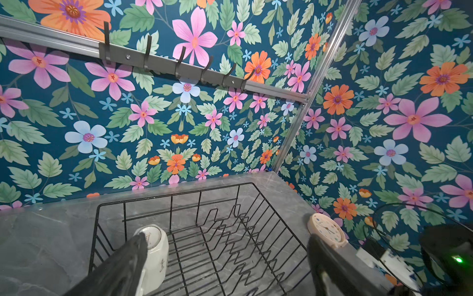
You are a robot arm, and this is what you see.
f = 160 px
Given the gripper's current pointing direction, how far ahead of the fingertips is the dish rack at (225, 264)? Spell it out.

Twenty centimetres.

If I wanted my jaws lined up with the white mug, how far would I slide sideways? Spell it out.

Left by thirteen centimetres.

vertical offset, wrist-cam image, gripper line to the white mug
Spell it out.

Down by twenty-four centimetres.

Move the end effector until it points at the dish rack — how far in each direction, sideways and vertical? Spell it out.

Right by zero centimetres; down by thirty-six centimetres.

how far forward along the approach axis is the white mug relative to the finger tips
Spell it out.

Twelve centimetres.

